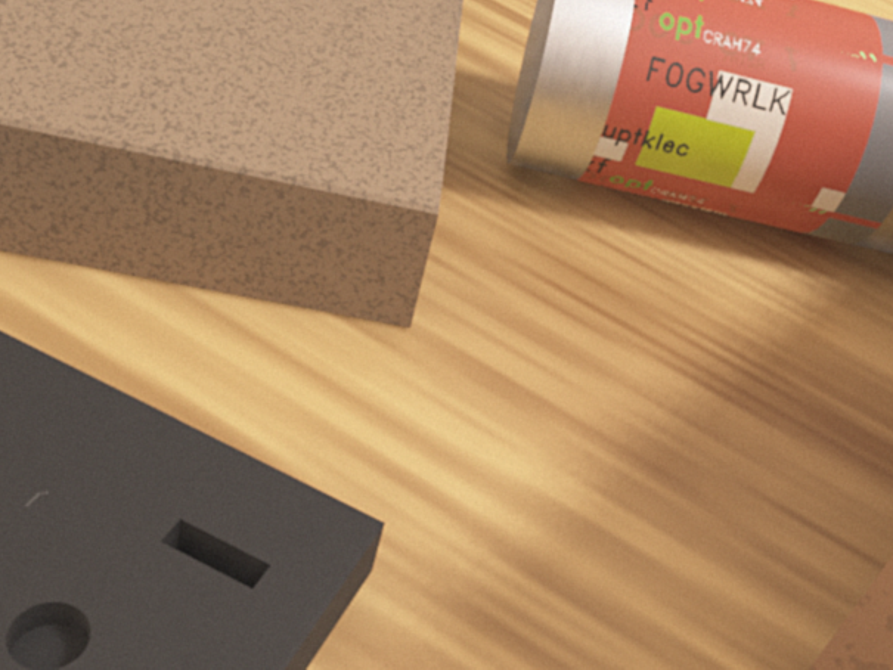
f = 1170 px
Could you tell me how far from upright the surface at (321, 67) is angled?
Approx. 90°
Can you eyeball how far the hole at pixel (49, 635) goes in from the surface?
Approx. 0.5 centimetres
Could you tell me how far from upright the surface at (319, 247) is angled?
Approx. 0°
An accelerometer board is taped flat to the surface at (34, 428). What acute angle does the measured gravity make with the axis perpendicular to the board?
Approx. 0°
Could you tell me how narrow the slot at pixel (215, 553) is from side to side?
Approx. 0.4 centimetres
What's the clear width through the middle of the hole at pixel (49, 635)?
Approx. 0.9 centimetres
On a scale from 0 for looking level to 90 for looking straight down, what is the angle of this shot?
Approx. 42°
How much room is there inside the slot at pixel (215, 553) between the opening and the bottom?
Approx. 0.7 centimetres
